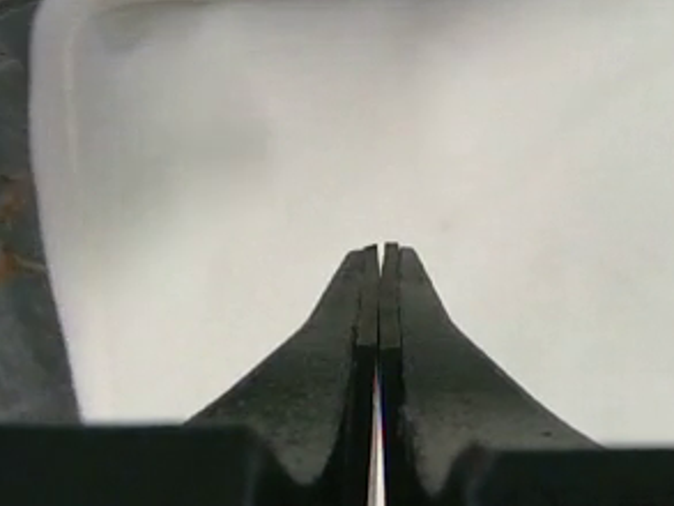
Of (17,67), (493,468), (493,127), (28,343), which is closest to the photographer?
(493,468)

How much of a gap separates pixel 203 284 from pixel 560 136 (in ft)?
0.333

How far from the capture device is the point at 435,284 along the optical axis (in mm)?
240

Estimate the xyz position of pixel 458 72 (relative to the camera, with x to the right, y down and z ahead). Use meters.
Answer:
(0.030, -0.044, 0.216)

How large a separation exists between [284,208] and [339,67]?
0.035 m

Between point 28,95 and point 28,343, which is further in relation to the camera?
point 28,343

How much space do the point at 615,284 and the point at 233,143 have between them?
0.130 metres

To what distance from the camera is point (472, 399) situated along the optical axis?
88 millimetres

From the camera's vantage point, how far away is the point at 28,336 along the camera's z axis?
0.204m

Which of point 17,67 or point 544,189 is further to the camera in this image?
point 544,189

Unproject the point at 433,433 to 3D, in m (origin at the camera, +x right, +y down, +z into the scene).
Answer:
(0.008, 0.015, 0.080)

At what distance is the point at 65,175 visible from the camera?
193mm

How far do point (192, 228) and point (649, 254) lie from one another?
142mm

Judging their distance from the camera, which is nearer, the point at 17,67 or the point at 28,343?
the point at 17,67

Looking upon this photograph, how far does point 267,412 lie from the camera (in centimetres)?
8.5

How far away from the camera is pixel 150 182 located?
0.198 metres

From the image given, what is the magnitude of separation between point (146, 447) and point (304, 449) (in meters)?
0.041

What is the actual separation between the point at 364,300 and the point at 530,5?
0.412 feet

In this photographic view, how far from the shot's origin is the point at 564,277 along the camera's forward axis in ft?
0.846

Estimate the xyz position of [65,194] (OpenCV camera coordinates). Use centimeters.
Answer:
(-5.7, -1.3, 19.4)

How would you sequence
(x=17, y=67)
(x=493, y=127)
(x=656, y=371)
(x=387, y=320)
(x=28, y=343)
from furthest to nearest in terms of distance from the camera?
(x=656, y=371) > (x=493, y=127) > (x=28, y=343) > (x=17, y=67) > (x=387, y=320)

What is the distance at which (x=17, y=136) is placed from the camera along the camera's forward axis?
0.611 ft

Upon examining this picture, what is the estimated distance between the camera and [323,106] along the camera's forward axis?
0.675 ft
